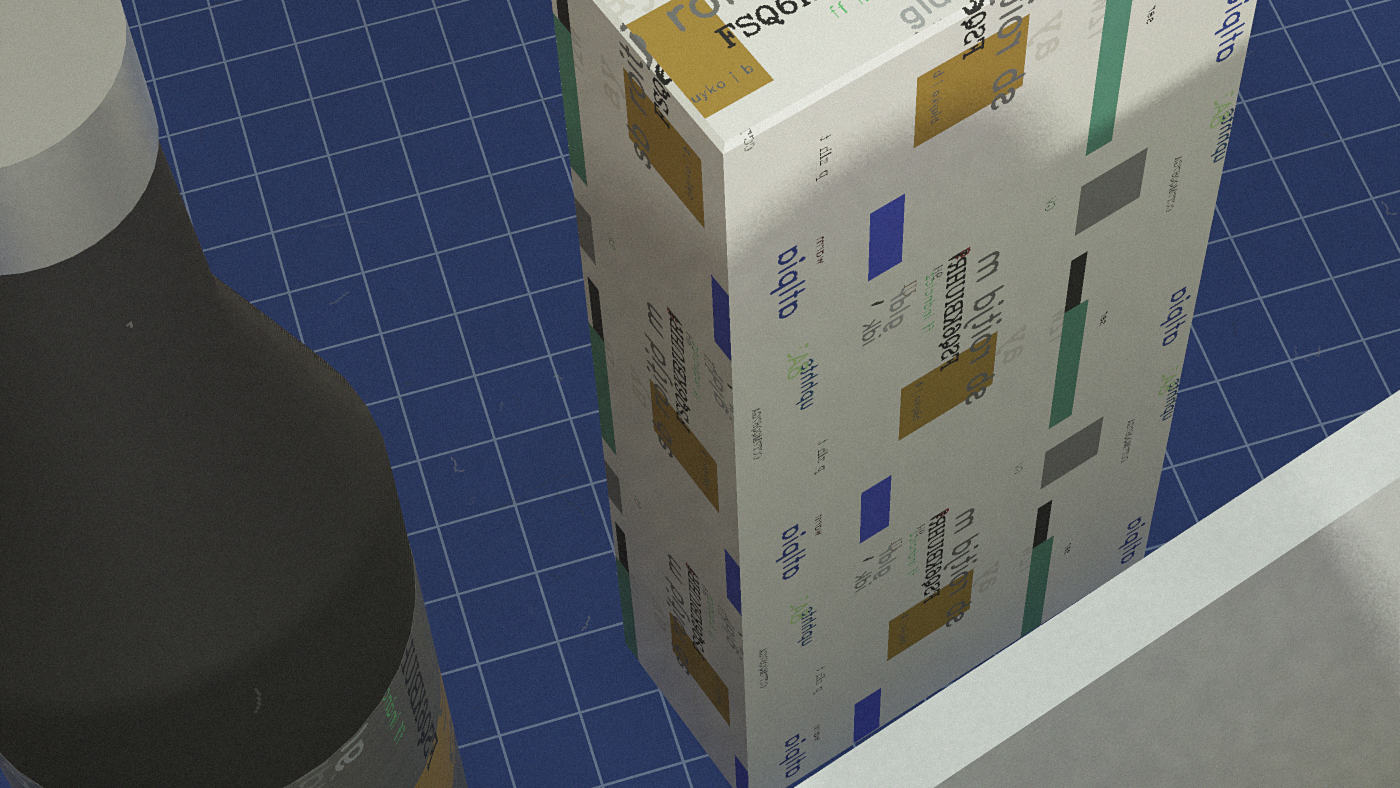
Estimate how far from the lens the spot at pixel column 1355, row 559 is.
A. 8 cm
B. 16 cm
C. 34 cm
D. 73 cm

C. 34 cm

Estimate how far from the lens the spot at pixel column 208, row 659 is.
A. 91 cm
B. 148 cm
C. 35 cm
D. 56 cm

C. 35 cm

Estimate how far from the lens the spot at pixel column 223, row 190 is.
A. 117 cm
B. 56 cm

B. 56 cm

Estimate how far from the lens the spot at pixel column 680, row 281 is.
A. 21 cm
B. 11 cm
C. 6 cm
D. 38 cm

D. 38 cm

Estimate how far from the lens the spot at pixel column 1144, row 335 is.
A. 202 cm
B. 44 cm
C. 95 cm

B. 44 cm

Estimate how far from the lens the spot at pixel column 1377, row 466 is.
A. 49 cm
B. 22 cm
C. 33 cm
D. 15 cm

C. 33 cm

